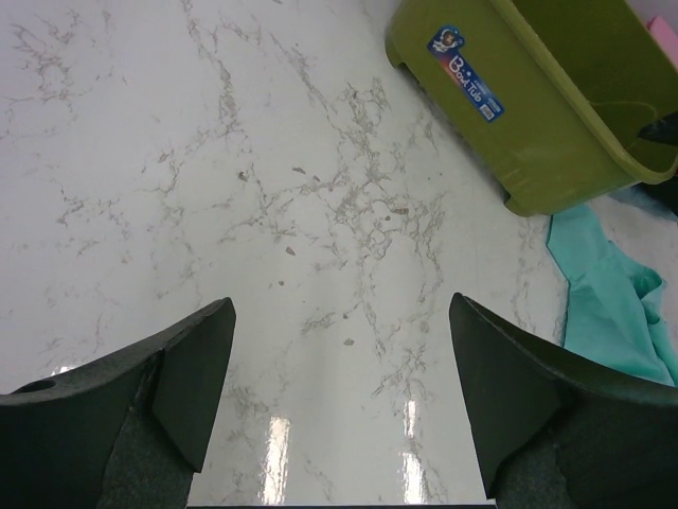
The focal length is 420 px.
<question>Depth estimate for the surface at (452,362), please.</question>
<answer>45.0 cm</answer>
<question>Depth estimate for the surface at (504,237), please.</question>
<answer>55.0 cm</answer>
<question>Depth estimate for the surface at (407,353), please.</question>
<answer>42.7 cm</answer>
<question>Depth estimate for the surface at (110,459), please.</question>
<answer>7.1 cm</answer>
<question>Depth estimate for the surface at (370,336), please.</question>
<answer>41.4 cm</answer>
